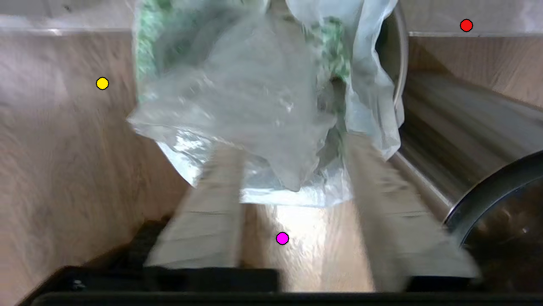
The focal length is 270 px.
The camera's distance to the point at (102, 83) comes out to 520 millimetres.
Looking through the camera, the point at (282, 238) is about 646 millimetres away.
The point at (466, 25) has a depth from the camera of 446 millimetres.
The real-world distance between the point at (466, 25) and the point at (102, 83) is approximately 654 millimetres.
